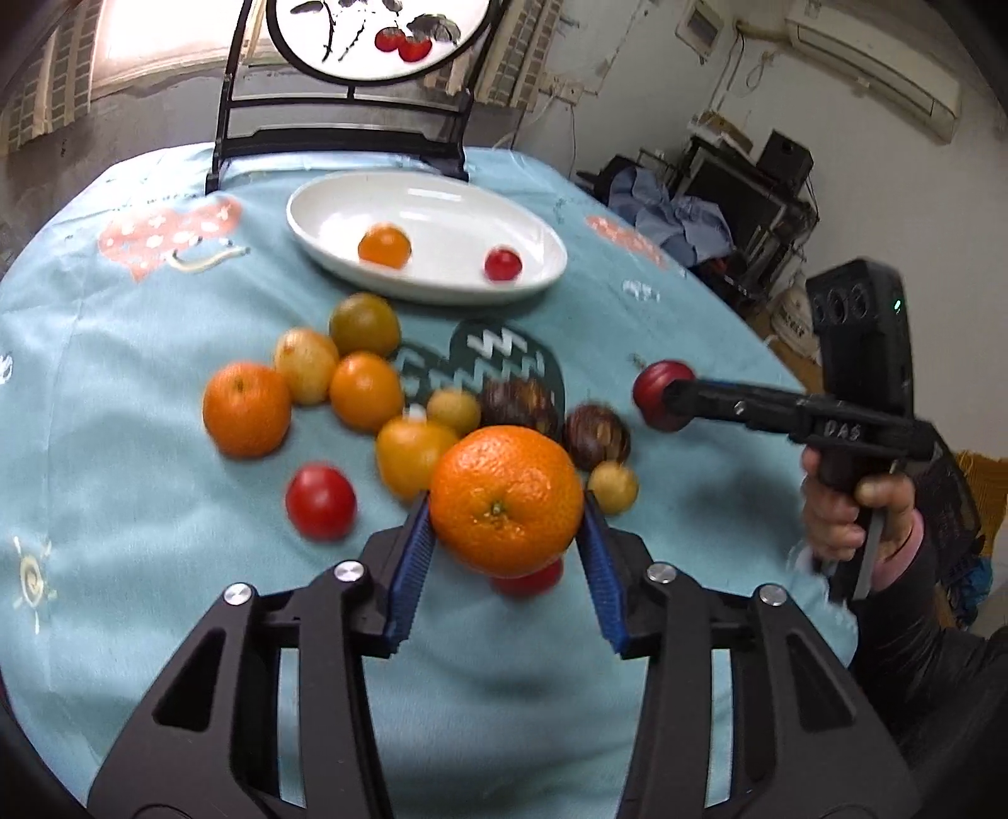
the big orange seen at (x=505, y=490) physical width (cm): 4
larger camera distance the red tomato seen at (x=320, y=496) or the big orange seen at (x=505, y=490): red tomato
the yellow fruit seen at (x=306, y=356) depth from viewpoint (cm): 17
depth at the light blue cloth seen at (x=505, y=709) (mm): 114
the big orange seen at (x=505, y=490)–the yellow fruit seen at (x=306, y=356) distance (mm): 126
